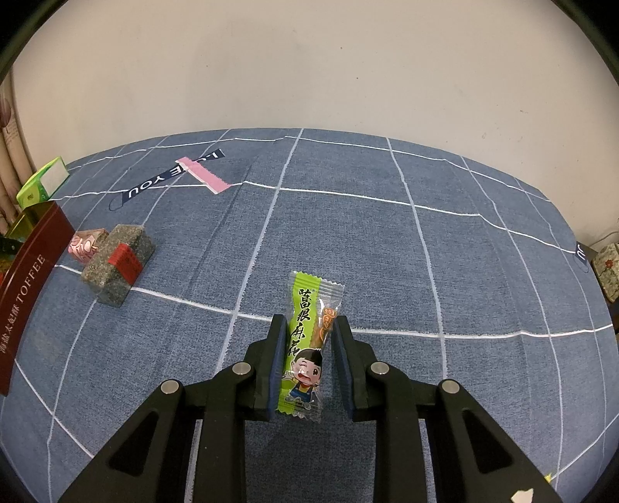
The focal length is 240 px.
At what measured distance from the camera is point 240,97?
0.288 metres

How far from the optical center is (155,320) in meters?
0.125

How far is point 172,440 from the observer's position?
0.142 feet

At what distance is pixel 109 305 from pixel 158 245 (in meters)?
0.063

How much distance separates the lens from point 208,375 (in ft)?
0.353

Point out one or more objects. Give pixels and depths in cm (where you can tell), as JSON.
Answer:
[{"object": "red label", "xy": [117, 263], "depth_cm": 12.3}, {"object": "green snack stick", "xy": [305, 341], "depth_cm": 10.7}, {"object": "blue checked cloth", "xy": [387, 252], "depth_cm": 16.4}, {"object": "pink candy", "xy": [87, 243]}, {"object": "pink strip", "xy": [203, 179], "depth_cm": 22.3}]

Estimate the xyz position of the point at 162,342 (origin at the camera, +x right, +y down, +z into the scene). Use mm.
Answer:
(-86, 47, 116)

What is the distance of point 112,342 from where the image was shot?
11.1 centimetres

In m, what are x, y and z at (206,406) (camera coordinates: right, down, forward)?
(-0.030, 0.042, 0.056)

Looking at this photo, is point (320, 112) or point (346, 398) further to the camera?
point (320, 112)

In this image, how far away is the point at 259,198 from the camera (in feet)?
0.656

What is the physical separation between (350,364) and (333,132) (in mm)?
316

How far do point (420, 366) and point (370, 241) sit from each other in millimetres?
95

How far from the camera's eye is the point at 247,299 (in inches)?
5.45

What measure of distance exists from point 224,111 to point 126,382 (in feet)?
1.230

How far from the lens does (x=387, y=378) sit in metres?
0.070

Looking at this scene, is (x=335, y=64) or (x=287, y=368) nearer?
(x=287, y=368)

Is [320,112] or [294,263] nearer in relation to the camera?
[294,263]
